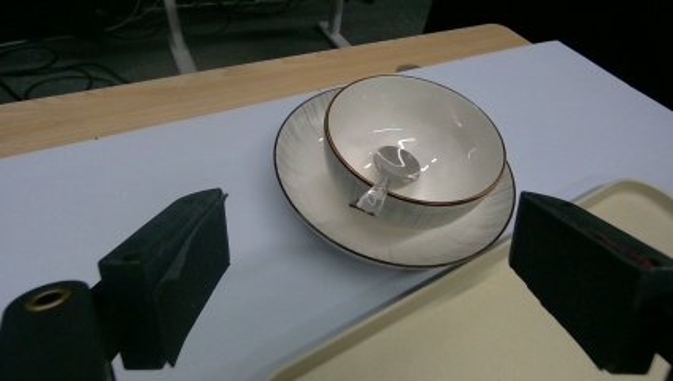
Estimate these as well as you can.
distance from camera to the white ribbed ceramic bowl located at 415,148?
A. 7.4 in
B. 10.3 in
B. 10.3 in
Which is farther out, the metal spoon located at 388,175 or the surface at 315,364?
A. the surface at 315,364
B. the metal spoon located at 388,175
B. the metal spoon located at 388,175
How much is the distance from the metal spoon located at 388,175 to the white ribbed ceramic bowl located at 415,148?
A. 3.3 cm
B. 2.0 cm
A. 3.3 cm
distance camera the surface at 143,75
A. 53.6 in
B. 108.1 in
A. 53.6 in
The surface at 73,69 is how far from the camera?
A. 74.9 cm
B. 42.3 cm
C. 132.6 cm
C. 132.6 cm
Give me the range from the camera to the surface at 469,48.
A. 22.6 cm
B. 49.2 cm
B. 49.2 cm
